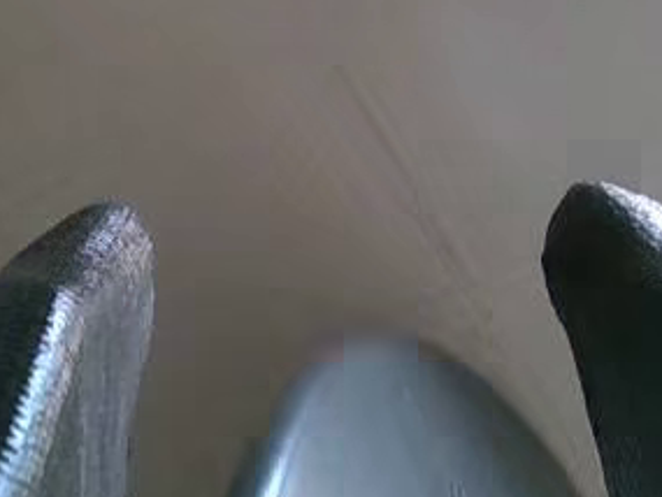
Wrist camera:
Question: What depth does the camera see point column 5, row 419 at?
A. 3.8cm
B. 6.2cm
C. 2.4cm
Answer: B

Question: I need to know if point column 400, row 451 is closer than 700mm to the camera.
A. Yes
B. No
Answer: A

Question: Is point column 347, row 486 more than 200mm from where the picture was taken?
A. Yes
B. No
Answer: A

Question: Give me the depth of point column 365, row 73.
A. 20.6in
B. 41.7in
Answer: A

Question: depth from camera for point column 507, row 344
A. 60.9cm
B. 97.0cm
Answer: A

